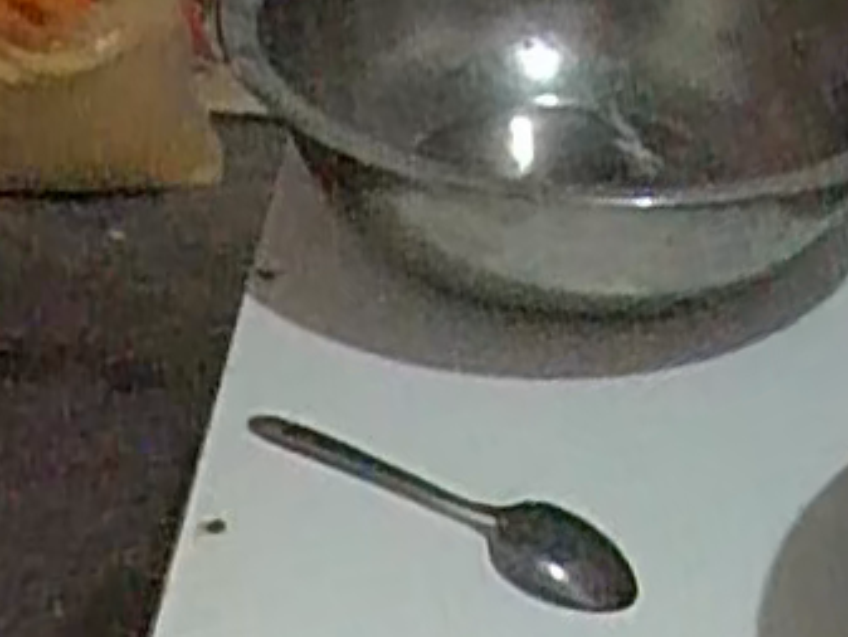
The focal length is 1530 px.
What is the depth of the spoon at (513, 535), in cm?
61.9
